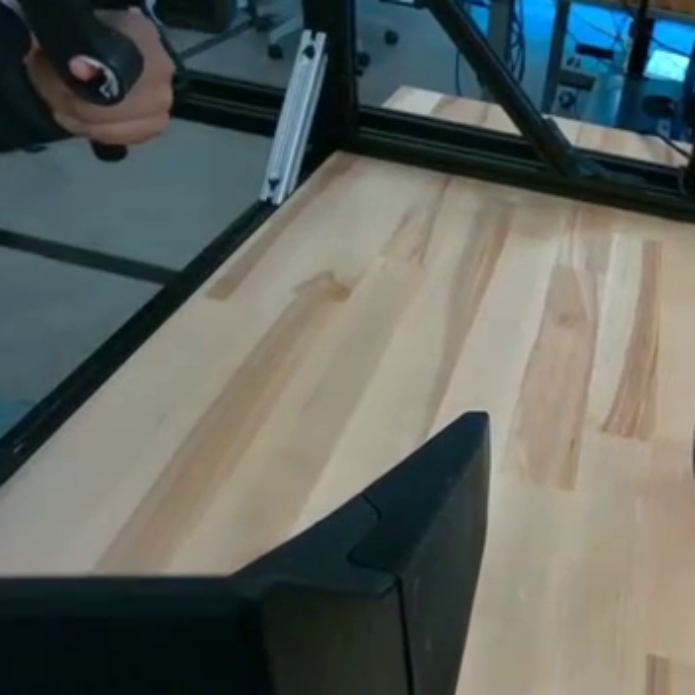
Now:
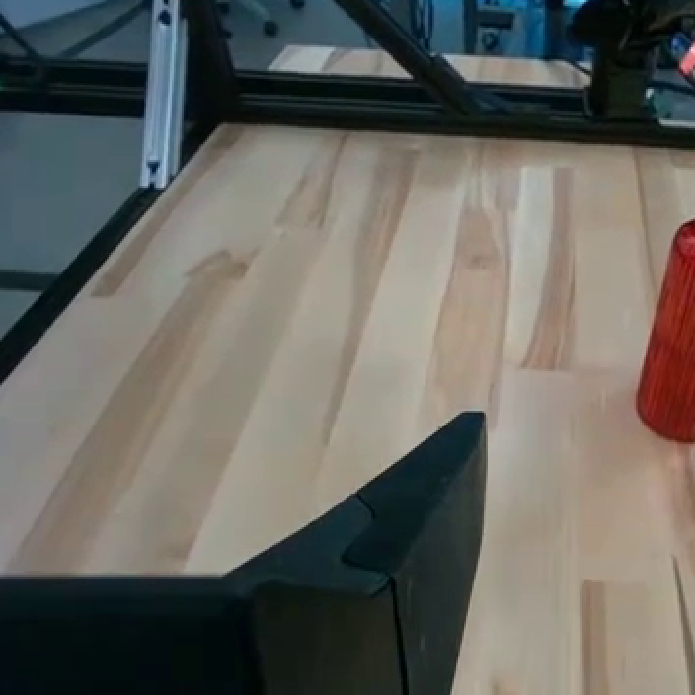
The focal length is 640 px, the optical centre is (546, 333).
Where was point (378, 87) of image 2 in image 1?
[486, 139]
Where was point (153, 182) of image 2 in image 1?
[270, 198]
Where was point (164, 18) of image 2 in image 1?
[308, 52]
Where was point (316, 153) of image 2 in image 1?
[422, 191]
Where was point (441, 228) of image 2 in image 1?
[533, 281]
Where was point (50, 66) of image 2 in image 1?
[193, 77]
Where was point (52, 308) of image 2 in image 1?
[170, 303]
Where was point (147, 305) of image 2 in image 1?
[255, 313]
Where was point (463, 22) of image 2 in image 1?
[545, 79]
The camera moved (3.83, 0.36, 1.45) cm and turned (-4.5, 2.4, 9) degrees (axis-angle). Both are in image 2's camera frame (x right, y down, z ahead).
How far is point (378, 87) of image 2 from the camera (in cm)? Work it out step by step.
Same point in image 1: (486, 139)
Lens distortion: small
With the camera's turn undone = (486, 139) rotated by (4.5, -2.4, -9) degrees = (422, 96)
Parallax in x = 422 - 378 = 44 px
Pixels from centre = 422 - 546 = -124 px
Depth = (focal length * move right - pixels from centre * move ahead) / parallax = (640 * 3.83 - (-124) * 1.45) / 44 = (2451.2 - (-179.8)) / 44 = 2631 / 44 = 59.8 cm
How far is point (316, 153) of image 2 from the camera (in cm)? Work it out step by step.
Same point in image 1: (422, 191)
Lens distortion: small
With the camera's turn undone = (422, 191) rotated by (4.5, -2.4, -9) degrees = (366, 160)
Parallax in x = 366 - 316 = 50 px
Pixels from centre = 366 - 546 = -180 px
Depth = (focal length * move right - pixels from centre * move ahead) / parallax = (640 * 3.83 - (-180) * 1.45) / 50 = (2451.2 - (-261)) / 50 = 2712.2 / 50 = 54.2 cm
